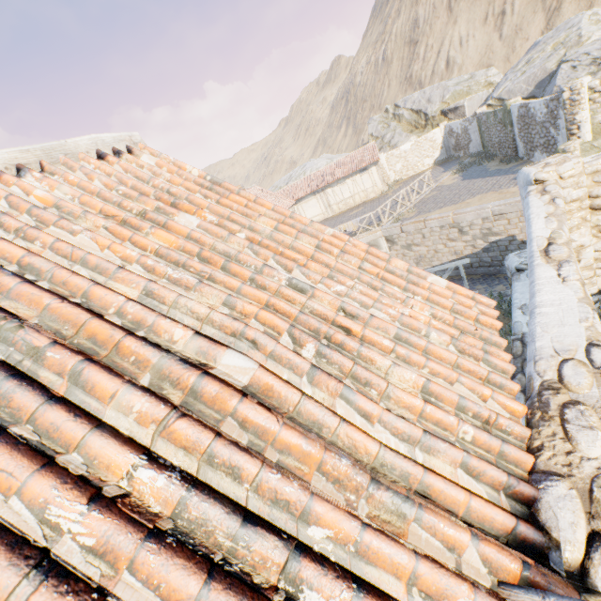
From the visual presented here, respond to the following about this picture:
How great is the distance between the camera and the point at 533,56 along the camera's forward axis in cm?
2100

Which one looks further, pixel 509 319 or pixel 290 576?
pixel 509 319

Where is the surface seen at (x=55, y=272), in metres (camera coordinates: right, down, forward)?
(-1.38, -0.16, 1.70)

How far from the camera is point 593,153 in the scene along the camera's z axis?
11.9 m

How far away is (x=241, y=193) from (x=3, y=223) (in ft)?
6.39

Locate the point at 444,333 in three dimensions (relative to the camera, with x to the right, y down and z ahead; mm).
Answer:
(1088, 252, 2268)

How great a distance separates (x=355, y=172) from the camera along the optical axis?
2847 cm

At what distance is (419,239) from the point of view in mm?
16656

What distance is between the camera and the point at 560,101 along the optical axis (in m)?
12.5

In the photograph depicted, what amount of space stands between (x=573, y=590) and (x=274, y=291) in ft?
6.52

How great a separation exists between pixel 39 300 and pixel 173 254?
2.57 ft

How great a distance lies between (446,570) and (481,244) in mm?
16084

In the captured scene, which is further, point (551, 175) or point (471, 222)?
point (471, 222)

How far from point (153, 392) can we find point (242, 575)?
77cm

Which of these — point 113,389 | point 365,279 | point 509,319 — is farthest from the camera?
point 509,319

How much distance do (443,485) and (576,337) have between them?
1.68 meters

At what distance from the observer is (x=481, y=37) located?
42.9m

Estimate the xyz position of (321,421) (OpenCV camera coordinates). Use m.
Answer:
(0.10, 0.60, 1.49)

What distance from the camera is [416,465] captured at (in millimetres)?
1432

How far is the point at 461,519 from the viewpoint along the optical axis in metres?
1.33

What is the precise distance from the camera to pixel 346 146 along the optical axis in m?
66.1

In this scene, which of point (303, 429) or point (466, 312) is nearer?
point (303, 429)

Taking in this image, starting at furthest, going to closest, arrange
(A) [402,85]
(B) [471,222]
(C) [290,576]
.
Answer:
(A) [402,85], (B) [471,222], (C) [290,576]
